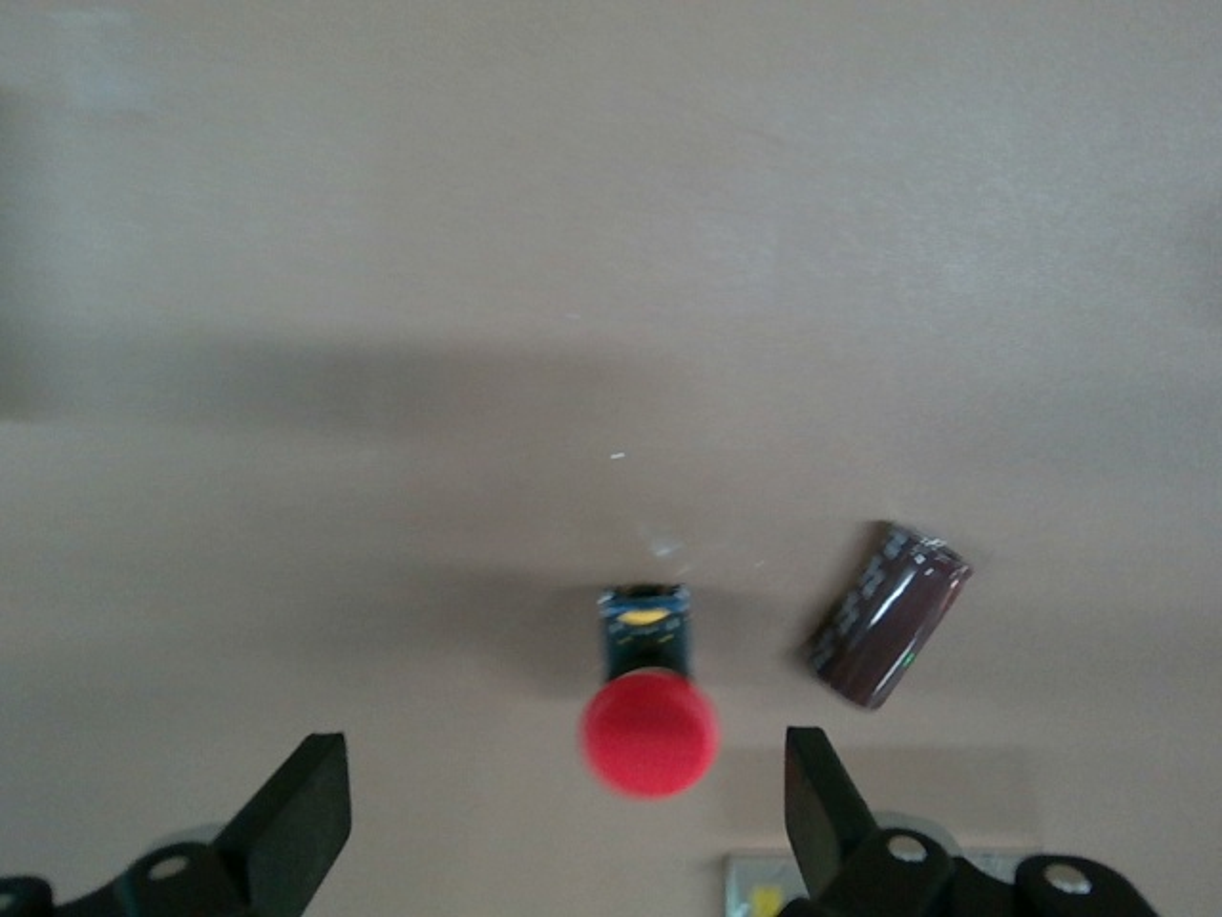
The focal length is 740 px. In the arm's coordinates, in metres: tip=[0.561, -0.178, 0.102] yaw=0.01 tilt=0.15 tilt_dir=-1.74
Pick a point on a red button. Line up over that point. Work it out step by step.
Red button: pixel (650, 721)
Spot straight below the gripper: (596, 566)
Offset right in the image ≈ 0.018 m
Offset up in the image ≈ -0.017 m
Image right, in the arm's axes = (cos(yaw), sin(yaw)) = (cos(0.01), sin(0.01)) = (1.000, 0.010)
Image up, in the arm's axes = (-sin(yaw), cos(yaw)) = (-0.010, 1.000)
Move = offset right × image right + offset up × image up = 0.018 × (1.000, 0.010) + (-0.017) × (-0.010, 1.000) = (0.018, -0.017) m
Goal = tip + move = (0.561, -0.178) + (0.018, -0.017) = (0.579, -0.195) m
Distance to move = √(0.018² + (-0.017)²) = 0.025 m
Lined up to begin with (within 0.02 m)? 0.025 ≥ 0.02, so no
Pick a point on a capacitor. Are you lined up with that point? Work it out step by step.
Capacitor: pixel (886, 616)
Spot straight below the gripper: (596, 566)
Offset right in the image ≈ 0.100 m
Offset up in the image ≈ -0.011 m
Image right, in the arm's axes = (cos(yaw), sin(yaw)) = (cos(0.01), sin(0.01)) = (1.000, 0.010)
Image up, in the arm's axes = (-sin(yaw), cos(yaw)) = (-0.010, 1.000)
Move = offset right × image right + offset up × image up = 0.100 × (1.000, 0.010) + (-0.011) × (-0.010, 1.000) = (0.100, -0.010) m
Goal = tip + move = (0.561, -0.178) + (0.100, -0.010) = (0.661, -0.188) m
Distance to move = √(0.100² + (-0.010)²) = 0.100 m
Lined up (within 0.02 m)? 0.100 ≥ 0.02, so no
